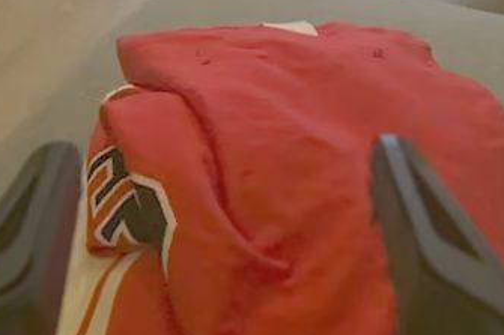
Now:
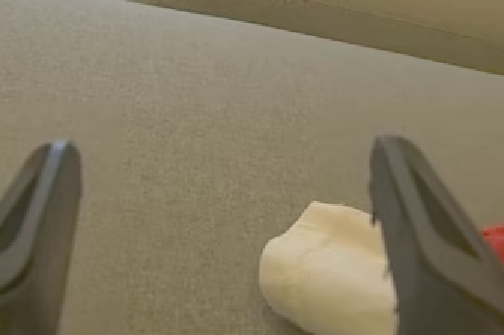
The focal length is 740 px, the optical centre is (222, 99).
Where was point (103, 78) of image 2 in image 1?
out of view
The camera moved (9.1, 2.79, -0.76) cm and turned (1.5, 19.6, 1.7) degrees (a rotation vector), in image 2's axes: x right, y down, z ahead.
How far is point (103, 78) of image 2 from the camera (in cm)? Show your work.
In image 1: out of view, so can't triangulate
Depth by eye ≈ 38.7 cm
